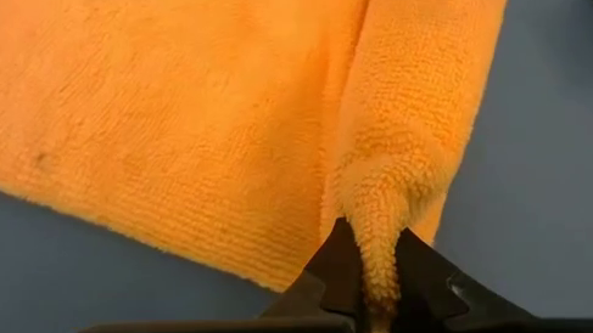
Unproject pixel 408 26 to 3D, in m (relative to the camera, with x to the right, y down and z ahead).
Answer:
(0.038, -0.048, 0.132)

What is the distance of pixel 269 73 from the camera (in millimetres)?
153

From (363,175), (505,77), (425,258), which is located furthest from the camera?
(505,77)

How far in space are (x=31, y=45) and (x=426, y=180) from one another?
144mm

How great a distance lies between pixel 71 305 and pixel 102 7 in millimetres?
107

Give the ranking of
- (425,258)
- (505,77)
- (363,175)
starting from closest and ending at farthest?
(425,258) < (363,175) < (505,77)

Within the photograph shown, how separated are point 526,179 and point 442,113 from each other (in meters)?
0.061

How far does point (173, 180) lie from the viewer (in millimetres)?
136

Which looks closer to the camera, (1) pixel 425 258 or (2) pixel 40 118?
(1) pixel 425 258

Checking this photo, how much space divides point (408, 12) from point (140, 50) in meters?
0.098

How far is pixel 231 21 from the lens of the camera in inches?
6.32

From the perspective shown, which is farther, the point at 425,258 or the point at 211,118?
the point at 211,118

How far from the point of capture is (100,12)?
15.5 cm

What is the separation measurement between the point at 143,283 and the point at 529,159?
0.495 ft

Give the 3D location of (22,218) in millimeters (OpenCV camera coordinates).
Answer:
(-85, 16, 131)

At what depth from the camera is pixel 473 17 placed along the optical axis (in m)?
0.130

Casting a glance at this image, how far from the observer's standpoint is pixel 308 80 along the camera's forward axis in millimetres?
152

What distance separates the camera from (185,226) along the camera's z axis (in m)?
0.132

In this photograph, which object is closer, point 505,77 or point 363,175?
point 363,175

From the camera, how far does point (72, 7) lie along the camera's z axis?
0.155 m

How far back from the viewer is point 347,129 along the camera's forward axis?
0.408 feet

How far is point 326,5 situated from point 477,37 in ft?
0.213

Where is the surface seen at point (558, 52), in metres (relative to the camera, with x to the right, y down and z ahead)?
(0.128, -0.056, 0.181)
